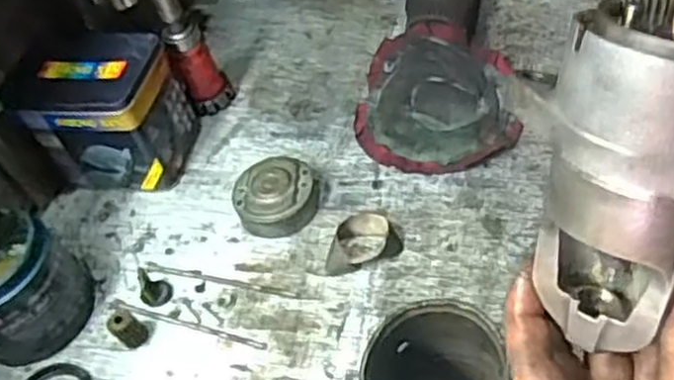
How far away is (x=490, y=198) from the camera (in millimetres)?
669

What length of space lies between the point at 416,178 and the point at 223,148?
0.205 meters

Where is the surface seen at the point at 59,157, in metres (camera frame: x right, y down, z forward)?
(-0.254, -0.034, 0.735)

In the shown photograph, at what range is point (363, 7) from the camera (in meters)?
0.868

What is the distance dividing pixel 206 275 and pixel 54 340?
5.08 inches

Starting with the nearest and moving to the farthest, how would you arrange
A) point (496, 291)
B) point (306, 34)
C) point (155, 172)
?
point (496, 291), point (155, 172), point (306, 34)

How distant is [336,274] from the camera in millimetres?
651

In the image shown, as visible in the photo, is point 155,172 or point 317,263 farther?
point 155,172

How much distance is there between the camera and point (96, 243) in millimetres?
727

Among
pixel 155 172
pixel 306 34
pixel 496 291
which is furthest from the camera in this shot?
pixel 306 34

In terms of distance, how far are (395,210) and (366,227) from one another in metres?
0.036

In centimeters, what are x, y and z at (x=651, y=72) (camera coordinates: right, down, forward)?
(10.6, -3.9, 23.2)

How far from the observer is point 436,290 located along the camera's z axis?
0.624 meters

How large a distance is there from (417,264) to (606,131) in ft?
1.330

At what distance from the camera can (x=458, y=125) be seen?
714 mm

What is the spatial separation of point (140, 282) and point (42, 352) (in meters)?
0.092

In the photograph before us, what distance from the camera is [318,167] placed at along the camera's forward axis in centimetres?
73.5

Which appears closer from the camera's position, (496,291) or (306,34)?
(496,291)

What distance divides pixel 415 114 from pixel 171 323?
0.288 metres

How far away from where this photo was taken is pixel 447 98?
2.392 feet

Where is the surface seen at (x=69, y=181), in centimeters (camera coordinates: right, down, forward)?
(-25.5, -1.2, 76.7)

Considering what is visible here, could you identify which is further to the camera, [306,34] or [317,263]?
[306,34]

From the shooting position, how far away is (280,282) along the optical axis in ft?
2.175
